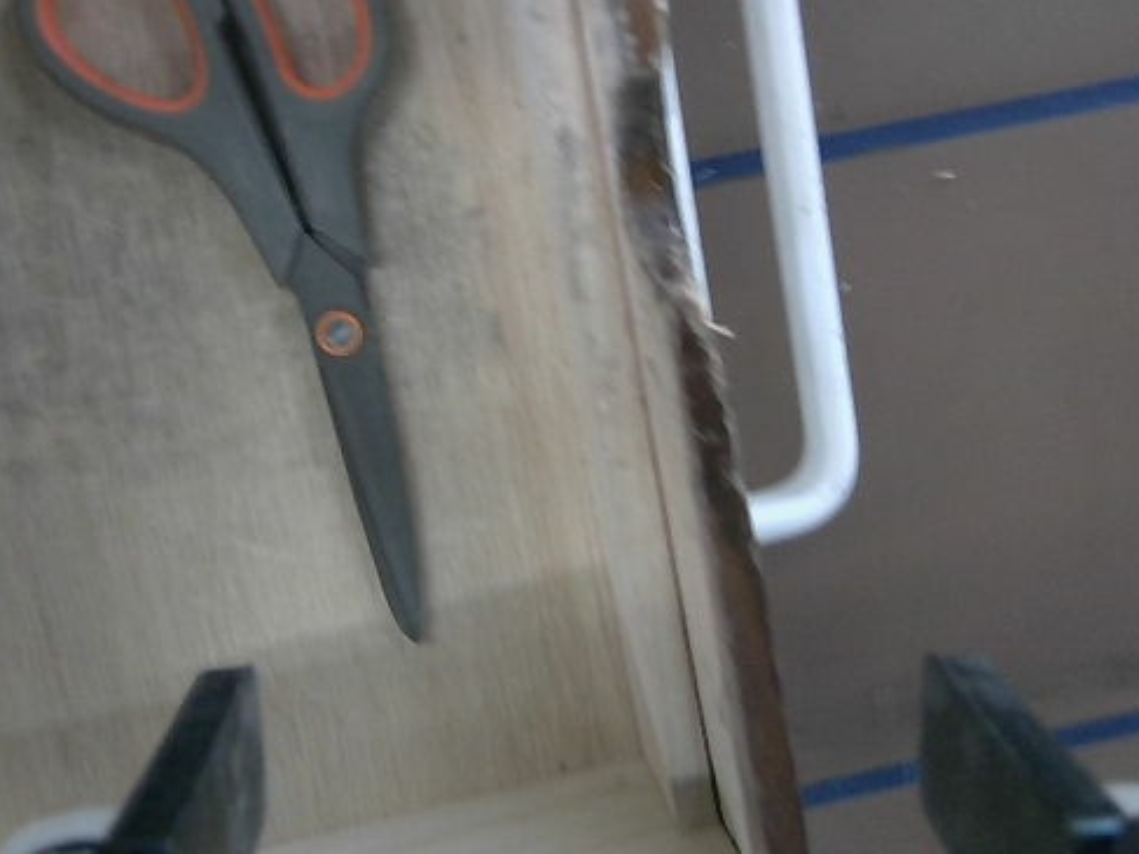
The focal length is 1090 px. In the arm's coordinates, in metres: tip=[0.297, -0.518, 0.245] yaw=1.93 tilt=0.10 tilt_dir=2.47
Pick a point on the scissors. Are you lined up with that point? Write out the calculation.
Scissors: at (256, 106)
Going straight down, the gripper lands at: (518, 506)
Offset right in the image: about -0.058 m
Offset up in the image: about 0.098 m
Image right, in the arm's axes = (cos(yaw), sin(yaw)) = (cos(1.93), sin(1.93)) = (-0.352, 0.936)
Image up, in the arm's axes = (-sin(yaw), cos(yaw)) = (-0.936, -0.352)
Move = offset right * image right + offset up * image up = -0.058 * (-0.352, 0.936) + 0.098 * (-0.936, -0.352) = (-0.071, -0.089) m
Target = tip + move = (0.297, -0.518) + (-0.071, -0.089) = (0.226, -0.607) m
Length of the move = sqrt((-0.071)^2 + (-0.089)^2) = 0.114 m
Lined up (within 0.02 m)? 0.114 >= 0.02, so no
